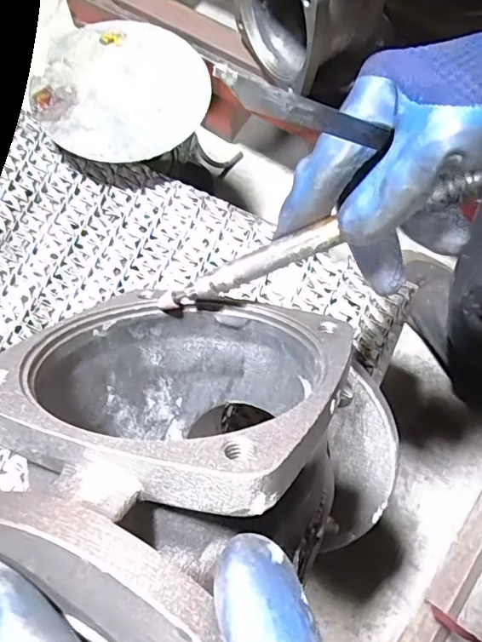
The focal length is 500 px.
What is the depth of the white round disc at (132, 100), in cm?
47.9
